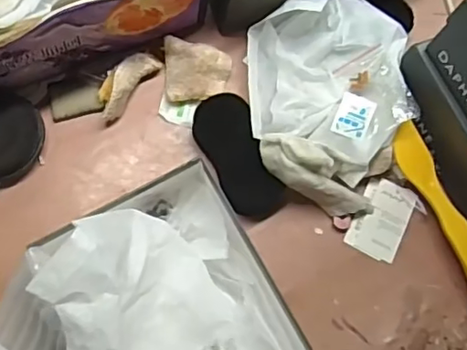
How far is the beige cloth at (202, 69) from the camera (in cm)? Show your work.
Endpoints: (164, 69), (232, 69)
Physical size ≈ 7.5 cm
Size in pixels = 232 - 164 = 68 px
Focal length ≈ 570 px
Distance = focal length · physical size / size in pixels = 570 · 7.5 / 68 = 62.9 cm
